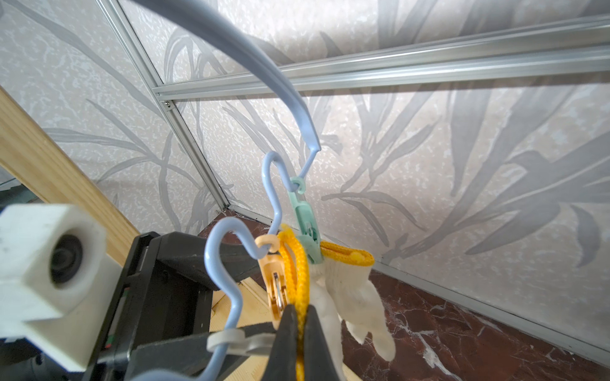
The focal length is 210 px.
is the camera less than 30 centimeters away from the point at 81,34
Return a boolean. false
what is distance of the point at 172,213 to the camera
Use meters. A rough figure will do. Looks like 0.70 meters.
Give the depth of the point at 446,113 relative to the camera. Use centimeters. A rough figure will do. Depth: 26 centimeters.
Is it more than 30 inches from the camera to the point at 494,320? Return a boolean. false
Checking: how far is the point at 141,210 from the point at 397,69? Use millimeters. 711 millimeters
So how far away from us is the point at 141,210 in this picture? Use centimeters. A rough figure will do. The camera is 63 centimeters from the point at 141,210.
